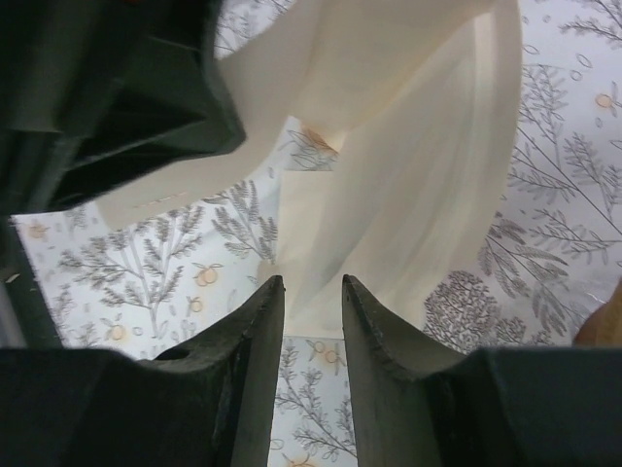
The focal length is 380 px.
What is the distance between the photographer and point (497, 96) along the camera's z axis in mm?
130

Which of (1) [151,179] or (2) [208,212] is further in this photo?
(2) [208,212]

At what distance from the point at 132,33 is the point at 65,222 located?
10.28 inches

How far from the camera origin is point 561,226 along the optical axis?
0.713ft

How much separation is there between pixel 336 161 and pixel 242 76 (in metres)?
0.12

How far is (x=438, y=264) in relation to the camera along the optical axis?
0.16 meters

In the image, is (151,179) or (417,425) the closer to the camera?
(417,425)

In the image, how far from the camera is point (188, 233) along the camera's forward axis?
0.810 ft

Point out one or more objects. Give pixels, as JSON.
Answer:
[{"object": "cream filter", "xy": [389, 175]}]

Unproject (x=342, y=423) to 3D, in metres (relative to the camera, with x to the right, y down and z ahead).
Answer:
(0.016, 0.104, 0.213)

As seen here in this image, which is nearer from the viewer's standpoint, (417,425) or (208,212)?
(417,425)

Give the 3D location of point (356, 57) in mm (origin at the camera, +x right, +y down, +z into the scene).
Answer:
(18, -78, 165)

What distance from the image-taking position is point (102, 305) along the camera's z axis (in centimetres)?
24.5

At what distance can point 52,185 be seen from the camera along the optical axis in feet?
0.28

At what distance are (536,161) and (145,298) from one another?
0.841 ft

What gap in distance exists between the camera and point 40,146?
73 mm

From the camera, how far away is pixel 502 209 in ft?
0.73
